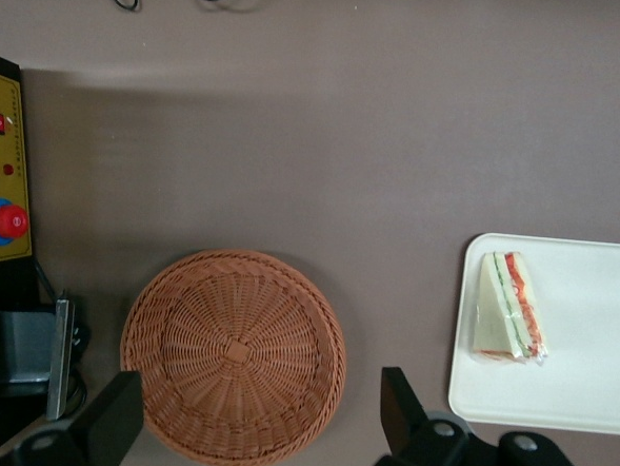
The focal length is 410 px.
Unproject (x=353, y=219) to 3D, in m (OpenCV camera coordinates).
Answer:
(0.059, -0.018, 0.559)

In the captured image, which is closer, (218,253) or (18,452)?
(18,452)

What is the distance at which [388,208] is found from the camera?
0.556m

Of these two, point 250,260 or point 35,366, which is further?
point 35,366

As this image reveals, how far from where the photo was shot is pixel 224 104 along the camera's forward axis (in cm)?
55.7

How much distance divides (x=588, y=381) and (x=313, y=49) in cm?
59.4

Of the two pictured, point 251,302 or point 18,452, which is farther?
point 251,302

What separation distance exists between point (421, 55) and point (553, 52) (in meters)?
0.172

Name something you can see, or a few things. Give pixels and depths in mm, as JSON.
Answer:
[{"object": "cream tray", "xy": [601, 333], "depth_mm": 550}, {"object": "red button", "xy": [3, 220], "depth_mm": 500}, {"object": "sandwich", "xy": [511, 307], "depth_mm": 502}, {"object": "reddish-brown basket", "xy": [234, 356], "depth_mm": 572}]

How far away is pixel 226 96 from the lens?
556mm

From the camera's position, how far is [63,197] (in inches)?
22.82

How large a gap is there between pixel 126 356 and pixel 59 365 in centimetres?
7.9

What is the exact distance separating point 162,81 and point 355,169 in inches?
11.35

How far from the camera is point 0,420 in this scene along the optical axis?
0.518 metres

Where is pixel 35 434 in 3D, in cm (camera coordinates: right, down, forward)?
(-6.8, 5.0, 10.2)

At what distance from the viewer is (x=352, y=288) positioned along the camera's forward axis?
56.8cm

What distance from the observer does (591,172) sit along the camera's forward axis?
53.5 centimetres

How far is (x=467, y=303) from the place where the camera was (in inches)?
21.98
